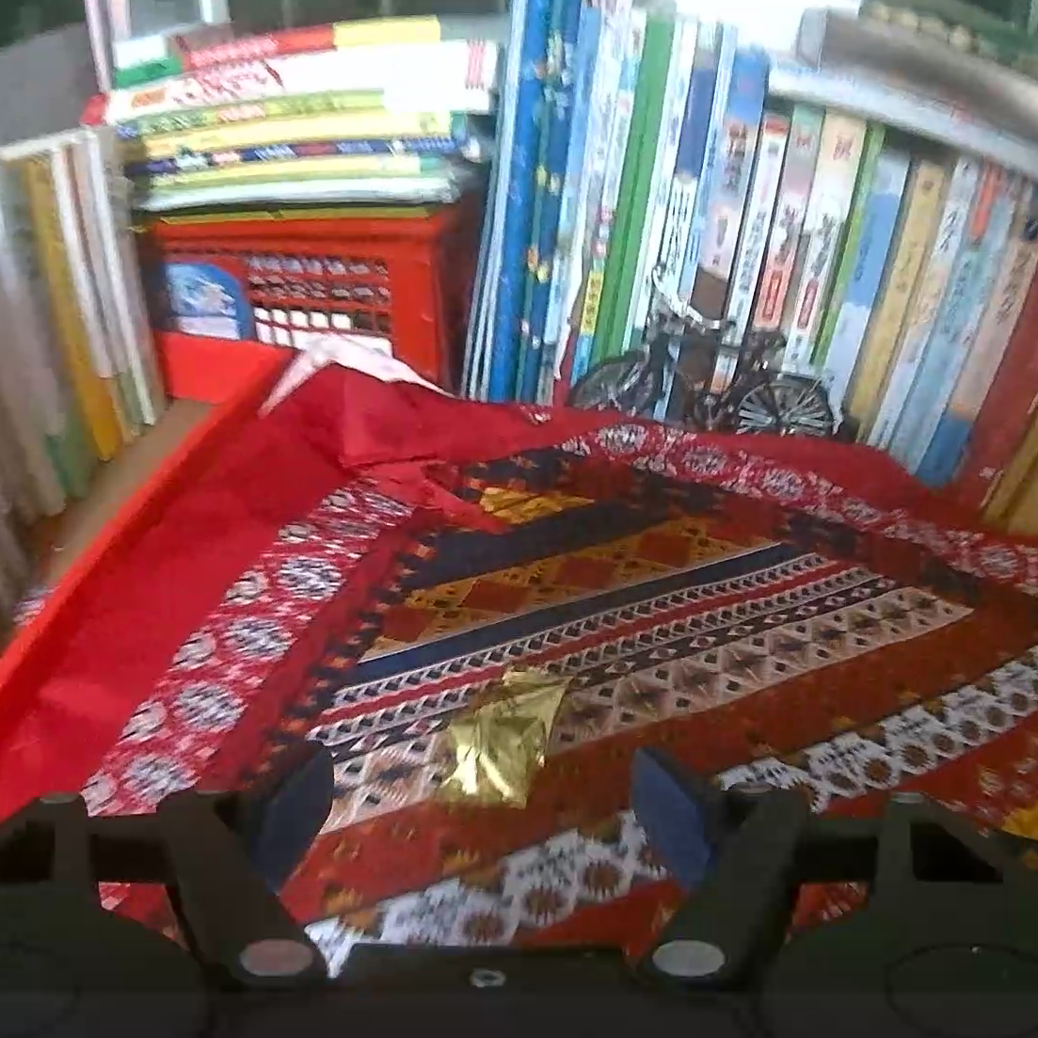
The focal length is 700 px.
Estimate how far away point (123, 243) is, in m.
0.365
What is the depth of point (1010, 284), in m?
0.307
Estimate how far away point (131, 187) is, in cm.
37.5
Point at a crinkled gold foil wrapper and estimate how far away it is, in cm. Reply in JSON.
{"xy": [499, 737], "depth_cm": 27.6}
